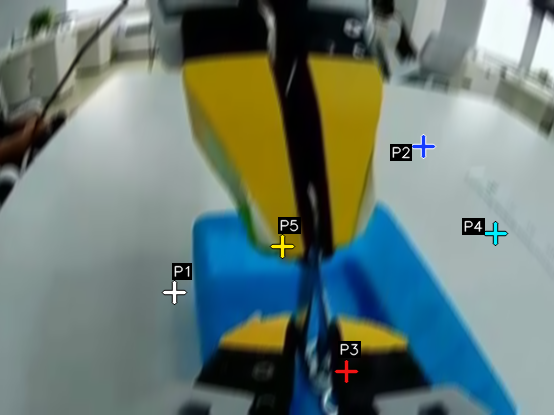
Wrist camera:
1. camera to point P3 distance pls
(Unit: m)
Roughly 0.071 m from the viewpoint.
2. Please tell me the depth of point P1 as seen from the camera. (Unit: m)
0.184 m from the camera.
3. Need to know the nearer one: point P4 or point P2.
Point P4 is nearer the lens.
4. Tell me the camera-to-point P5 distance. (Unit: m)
Point P5 sits about 0.064 m away.
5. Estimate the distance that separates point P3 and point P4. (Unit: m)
About 0.276 m, straight-line.
